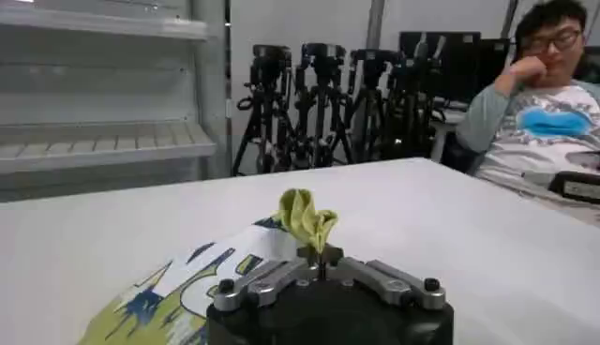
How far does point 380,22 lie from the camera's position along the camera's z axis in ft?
5.953

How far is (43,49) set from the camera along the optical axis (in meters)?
1.039

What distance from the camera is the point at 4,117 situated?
1050mm

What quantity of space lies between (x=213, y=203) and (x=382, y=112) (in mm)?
1206

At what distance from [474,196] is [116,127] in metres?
1.180

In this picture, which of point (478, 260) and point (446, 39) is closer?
point (478, 260)

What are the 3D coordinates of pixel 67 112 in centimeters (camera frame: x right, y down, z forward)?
(-85.7, -23.6, 112.3)

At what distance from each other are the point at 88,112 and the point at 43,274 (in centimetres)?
102.7

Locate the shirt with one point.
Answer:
(202, 276)

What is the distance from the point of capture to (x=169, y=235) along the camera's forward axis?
1.390ft

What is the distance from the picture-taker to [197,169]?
1372mm

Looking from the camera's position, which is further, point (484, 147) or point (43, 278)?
point (484, 147)

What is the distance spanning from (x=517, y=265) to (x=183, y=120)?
1.242 m

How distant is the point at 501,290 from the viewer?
1.182 feet

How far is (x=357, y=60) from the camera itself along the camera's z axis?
152.5cm

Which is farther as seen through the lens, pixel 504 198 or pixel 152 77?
pixel 152 77

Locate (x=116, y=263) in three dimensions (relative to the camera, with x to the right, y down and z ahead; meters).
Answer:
(-0.218, 0.104, 0.363)

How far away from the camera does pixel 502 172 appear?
1.025 metres
